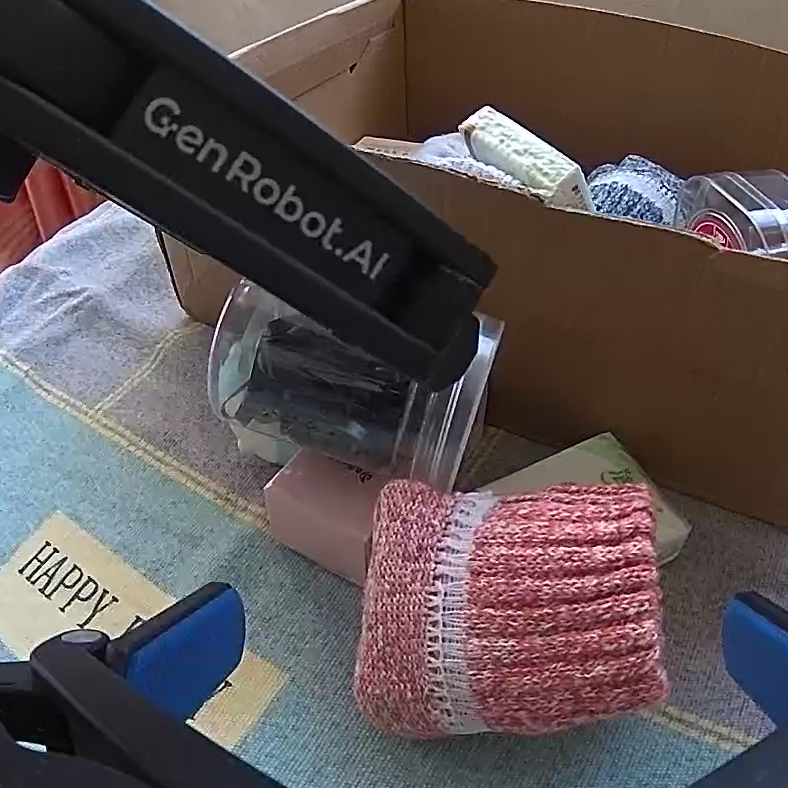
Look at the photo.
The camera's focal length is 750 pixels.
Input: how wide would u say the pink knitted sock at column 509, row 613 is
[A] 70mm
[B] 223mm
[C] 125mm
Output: [A] 70mm
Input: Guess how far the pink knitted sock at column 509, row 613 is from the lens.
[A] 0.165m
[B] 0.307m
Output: [A] 0.165m
